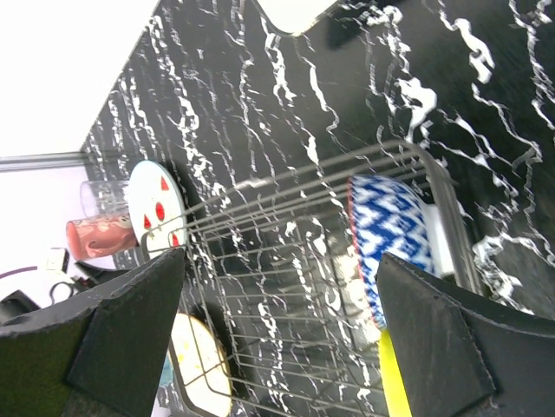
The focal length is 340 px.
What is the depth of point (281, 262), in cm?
45.0
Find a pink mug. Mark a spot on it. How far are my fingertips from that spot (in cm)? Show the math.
Where the fingertips would meet: at (276, 256), depth ≈ 14.9 cm
Pink mug: at (105, 234), depth ≈ 68.4 cm
Forward = object depth − fingertip depth = 68.4 − 14.9 = 53.5 cm
Right of the fingertips ≈ -35.4 cm
Down from the fingertips ≈ 2.7 cm
Total distance = √(forward² + right² + down²) = √(53.5² + (-35.4)² + 2.7²) = 64.2 cm
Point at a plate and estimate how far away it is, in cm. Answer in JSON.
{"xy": [154, 199], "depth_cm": 65.0}
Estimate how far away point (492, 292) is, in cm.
28.1
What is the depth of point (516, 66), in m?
0.24
